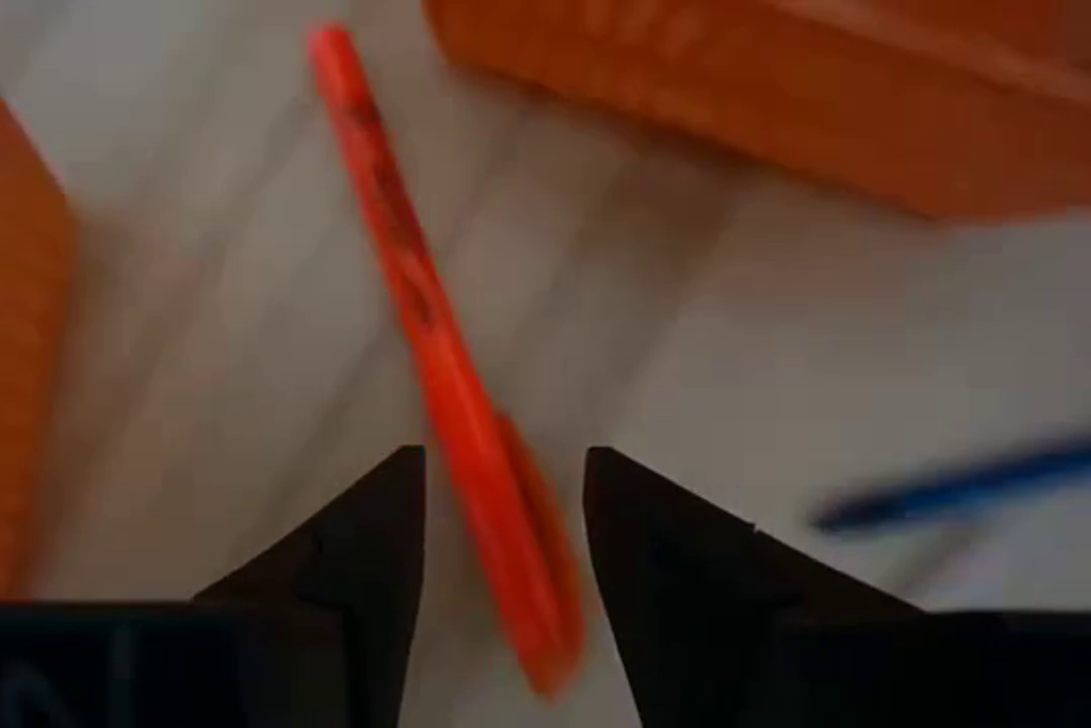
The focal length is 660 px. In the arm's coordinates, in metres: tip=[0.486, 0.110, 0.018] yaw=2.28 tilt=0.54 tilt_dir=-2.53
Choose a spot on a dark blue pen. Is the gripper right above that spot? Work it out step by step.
Dark blue pen: pixel (966, 488)
Spot straight below the gripper: (507, 485)
Offset right in the image: about 0.097 m
Offset up in the image: about -0.001 m
Image right, in the arm's axes = (cos(yaw), sin(yaw)) = (cos(2.28), sin(2.28)) = (-0.651, 0.759)
Image up, in the arm's axes = (-sin(yaw), cos(yaw)) = (-0.759, -0.651)
Move = offset right * image right + offset up * image up = 0.097 * (-0.651, 0.759) + (-0.001) * (-0.759, -0.651) = (-0.062, 0.074) m
Target = tip + move = (0.486, 0.110) + (-0.062, 0.074) = (0.424, 0.184) m
Length of the move = sqrt((-0.062)^2 + 0.074^2) = 0.097 m
Lined up (within 0.02 m)? 0.097 >= 0.02, so no
